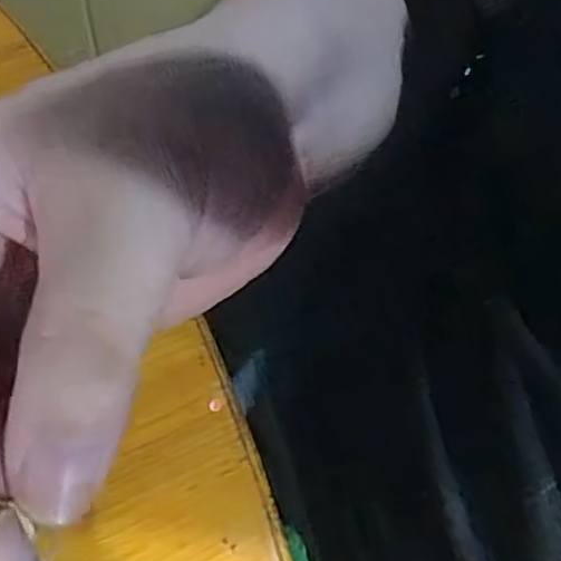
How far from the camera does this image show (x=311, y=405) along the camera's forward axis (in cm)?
30.7

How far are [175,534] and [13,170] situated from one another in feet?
0.539

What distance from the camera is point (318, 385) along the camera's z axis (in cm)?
30.8

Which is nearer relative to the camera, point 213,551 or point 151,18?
point 213,551

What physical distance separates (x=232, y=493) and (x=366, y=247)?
0.406 feet

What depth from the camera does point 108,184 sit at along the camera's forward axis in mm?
130

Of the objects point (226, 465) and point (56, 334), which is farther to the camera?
point (226, 465)

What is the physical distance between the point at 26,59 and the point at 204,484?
0.701 ft

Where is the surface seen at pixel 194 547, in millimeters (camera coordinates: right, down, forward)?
(-32, 95, 258)

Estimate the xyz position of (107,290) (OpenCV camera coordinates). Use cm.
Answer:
(-3.2, 0.2, 12.5)

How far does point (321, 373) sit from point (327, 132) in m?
0.133

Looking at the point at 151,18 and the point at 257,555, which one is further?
the point at 151,18

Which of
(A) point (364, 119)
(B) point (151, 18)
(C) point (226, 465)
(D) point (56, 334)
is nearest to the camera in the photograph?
(D) point (56, 334)

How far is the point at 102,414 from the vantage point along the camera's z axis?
0.126 metres

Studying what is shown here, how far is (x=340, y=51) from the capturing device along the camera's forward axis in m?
0.213

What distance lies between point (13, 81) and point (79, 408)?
244 millimetres

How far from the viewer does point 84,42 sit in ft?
1.830

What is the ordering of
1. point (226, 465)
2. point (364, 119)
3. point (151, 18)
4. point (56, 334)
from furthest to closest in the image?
point (151, 18) > point (226, 465) > point (364, 119) > point (56, 334)

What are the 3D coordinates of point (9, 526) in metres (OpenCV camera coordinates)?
(-0.045, 0.040, 0.115)

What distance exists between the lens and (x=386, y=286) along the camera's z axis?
0.319m

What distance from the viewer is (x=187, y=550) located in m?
0.257

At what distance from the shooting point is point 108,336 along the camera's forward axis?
124 mm
